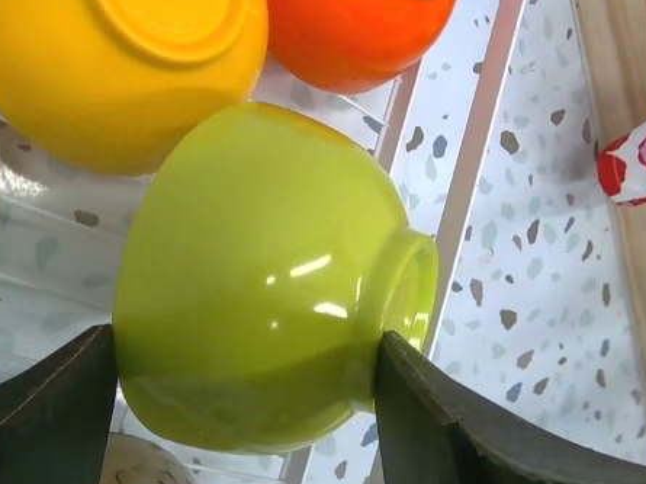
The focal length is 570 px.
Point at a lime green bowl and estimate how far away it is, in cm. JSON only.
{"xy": [275, 257], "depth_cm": 12.9}
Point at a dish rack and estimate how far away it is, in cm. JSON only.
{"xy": [37, 282], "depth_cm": 24.9}
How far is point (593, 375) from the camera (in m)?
0.471
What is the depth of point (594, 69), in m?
0.443
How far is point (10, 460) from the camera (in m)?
0.083
